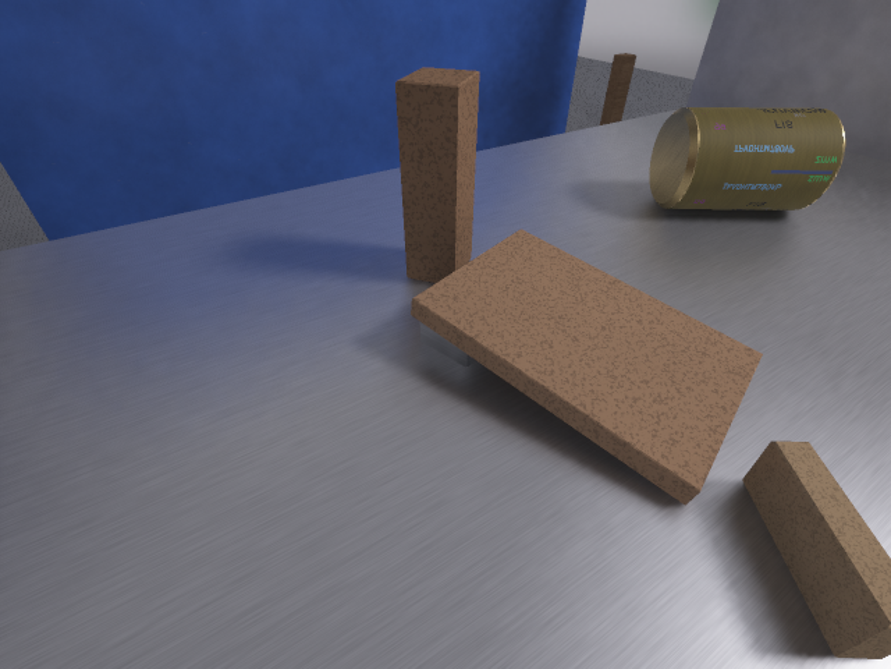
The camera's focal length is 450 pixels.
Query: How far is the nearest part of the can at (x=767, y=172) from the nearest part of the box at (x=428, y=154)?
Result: 166 mm
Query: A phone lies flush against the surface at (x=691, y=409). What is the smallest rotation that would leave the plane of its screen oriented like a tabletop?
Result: 8°
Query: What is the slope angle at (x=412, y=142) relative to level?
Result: 90°
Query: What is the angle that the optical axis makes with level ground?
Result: 40°
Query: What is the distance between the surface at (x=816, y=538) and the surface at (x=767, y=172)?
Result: 281 mm
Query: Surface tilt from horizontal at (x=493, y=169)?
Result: 0°
